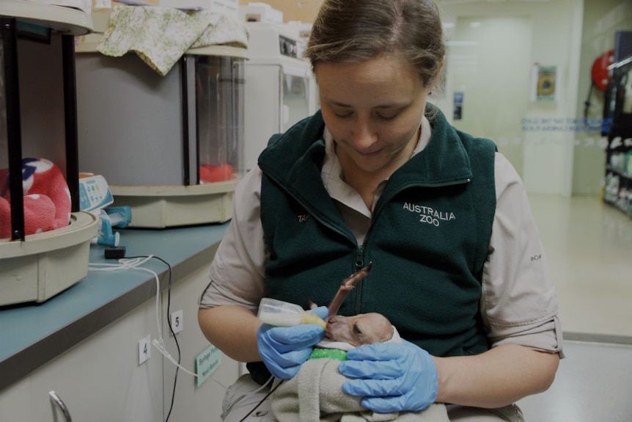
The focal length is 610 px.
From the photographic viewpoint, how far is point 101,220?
1.82 m

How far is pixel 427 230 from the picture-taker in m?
1.15

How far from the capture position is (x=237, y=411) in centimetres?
125

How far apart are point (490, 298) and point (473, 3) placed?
260 centimetres

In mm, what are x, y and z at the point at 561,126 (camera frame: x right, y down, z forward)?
(1396, -480, 3463)

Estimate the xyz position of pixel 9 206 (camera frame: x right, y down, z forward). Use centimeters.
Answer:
(-62, -1, 123)

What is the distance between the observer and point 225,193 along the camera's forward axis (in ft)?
7.31

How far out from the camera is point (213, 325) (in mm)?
1291

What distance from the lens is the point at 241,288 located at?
4.38ft

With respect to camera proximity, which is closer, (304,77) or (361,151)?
(361,151)

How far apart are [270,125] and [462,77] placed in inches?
55.2

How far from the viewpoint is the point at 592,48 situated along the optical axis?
337cm

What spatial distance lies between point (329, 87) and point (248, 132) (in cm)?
162

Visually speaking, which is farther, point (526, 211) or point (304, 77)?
point (304, 77)

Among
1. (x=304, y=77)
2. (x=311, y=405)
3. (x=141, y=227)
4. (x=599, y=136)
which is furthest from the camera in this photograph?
(x=599, y=136)

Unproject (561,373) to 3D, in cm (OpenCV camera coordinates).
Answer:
(119, 79, 295)

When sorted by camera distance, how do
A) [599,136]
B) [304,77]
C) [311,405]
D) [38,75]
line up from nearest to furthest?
[311,405], [38,75], [304,77], [599,136]

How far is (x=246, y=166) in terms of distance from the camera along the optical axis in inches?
104

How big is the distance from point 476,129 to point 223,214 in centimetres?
191

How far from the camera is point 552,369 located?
1.15m

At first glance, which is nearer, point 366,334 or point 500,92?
point 366,334

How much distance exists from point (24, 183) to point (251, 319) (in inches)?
23.7

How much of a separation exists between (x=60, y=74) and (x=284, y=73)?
122cm
